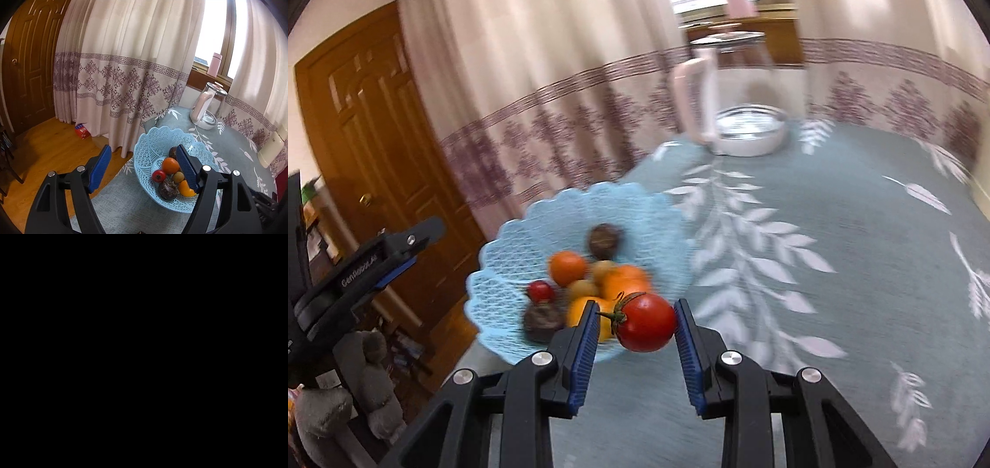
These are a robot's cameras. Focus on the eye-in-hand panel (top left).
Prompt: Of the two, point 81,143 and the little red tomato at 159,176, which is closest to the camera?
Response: the little red tomato at 159,176

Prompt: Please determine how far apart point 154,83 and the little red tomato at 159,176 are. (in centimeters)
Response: 56.8 cm

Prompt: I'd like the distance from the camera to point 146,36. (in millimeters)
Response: 528 mm

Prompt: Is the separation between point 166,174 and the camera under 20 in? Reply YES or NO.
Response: YES

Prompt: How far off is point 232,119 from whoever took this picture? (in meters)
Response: 0.542 m

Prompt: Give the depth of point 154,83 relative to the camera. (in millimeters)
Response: 659 mm

